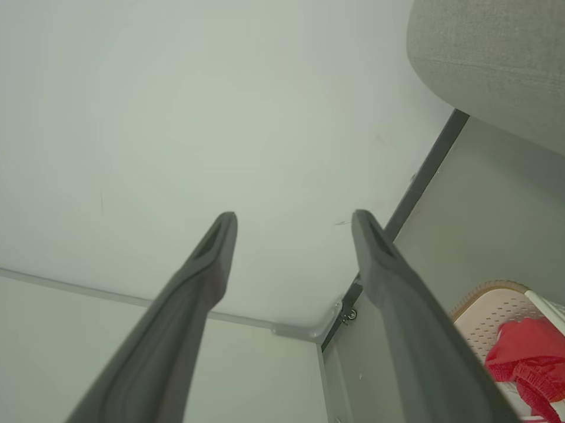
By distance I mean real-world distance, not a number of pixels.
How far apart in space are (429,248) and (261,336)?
0.682 m

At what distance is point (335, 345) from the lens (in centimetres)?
111.5

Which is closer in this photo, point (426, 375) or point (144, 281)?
point (426, 375)

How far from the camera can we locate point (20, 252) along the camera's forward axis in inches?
36.31

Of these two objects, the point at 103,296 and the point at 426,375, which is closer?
the point at 426,375

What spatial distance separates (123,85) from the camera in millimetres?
685

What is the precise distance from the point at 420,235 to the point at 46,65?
1.028 metres

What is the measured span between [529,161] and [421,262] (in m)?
0.342

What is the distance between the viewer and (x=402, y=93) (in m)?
0.729

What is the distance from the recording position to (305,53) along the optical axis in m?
0.673

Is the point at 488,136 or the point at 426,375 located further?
the point at 488,136

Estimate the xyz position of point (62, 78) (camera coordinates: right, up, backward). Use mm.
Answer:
(-509, 309, -671)

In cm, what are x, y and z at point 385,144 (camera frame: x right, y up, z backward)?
(28.1, 18.1, -79.0)

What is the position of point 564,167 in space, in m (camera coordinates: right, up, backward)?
(0.501, 0.080, -0.500)

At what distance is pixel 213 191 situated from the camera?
2.747 feet

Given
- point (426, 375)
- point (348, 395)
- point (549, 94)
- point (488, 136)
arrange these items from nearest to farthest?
point (426, 375) → point (549, 94) → point (488, 136) → point (348, 395)

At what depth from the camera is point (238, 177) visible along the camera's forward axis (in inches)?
32.18

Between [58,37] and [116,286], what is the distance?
75.7cm

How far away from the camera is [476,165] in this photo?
2.278 feet

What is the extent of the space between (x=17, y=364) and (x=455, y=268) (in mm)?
1199

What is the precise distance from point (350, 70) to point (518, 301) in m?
0.577

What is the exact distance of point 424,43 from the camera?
0.366m

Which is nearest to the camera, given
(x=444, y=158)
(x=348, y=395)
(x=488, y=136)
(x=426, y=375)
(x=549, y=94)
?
(x=426, y=375)
